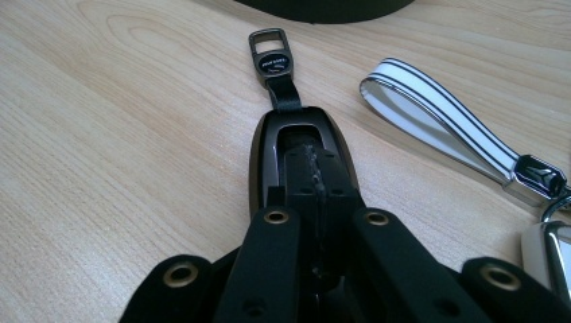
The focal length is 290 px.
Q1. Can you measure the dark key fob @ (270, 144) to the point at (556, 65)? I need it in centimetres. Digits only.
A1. 16.6

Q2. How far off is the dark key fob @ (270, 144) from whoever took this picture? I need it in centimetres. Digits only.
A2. 10.3

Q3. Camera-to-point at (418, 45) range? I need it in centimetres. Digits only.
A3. 16.7

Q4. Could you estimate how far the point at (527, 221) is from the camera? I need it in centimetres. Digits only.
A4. 11.3

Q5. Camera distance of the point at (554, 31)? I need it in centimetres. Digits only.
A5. 17.0

